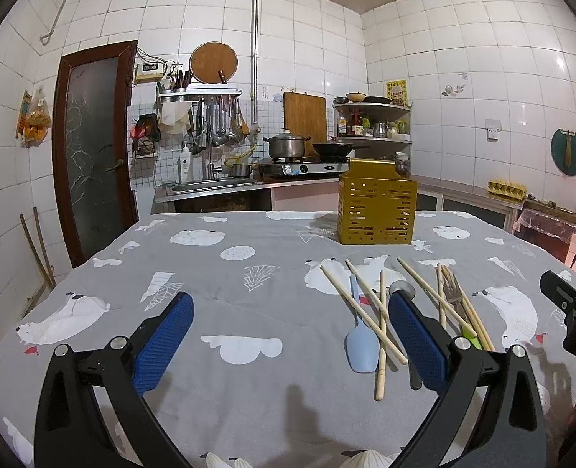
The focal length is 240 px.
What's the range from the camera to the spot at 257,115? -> The spot at 257,115 appears at a camera distance of 166.7 cm.
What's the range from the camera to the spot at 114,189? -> The spot at 114,189 appears at a camera distance of 130.2 cm.
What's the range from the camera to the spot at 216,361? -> The spot at 216,361 appears at a camera distance of 18.8 cm.
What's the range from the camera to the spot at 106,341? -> The spot at 106,341 appears at a camera distance of 18.0 cm.
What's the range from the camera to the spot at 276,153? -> The spot at 276,153 appears at a camera distance of 148.9 cm.
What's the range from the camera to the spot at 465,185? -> The spot at 465,185 appears at a camera distance of 141.7 cm.
